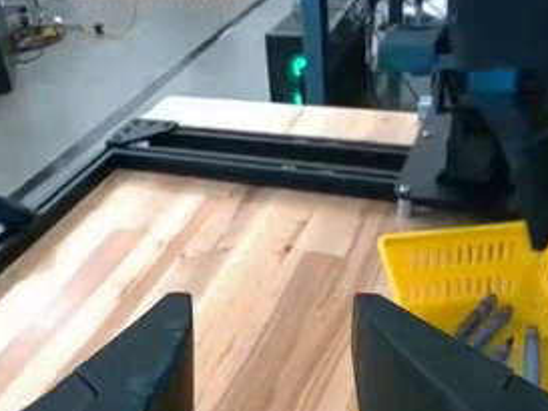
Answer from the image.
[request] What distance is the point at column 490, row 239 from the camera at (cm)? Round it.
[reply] 46 cm
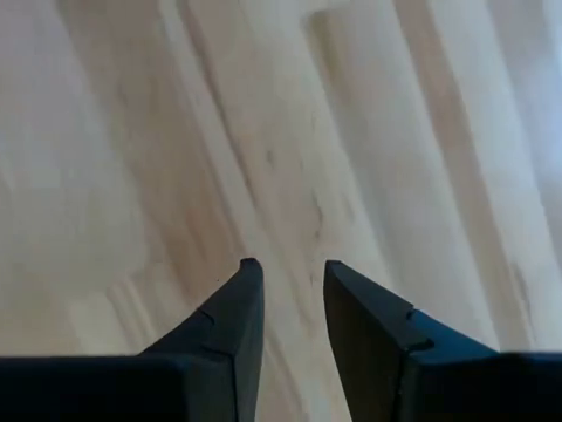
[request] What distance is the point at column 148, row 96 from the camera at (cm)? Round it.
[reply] 15 cm
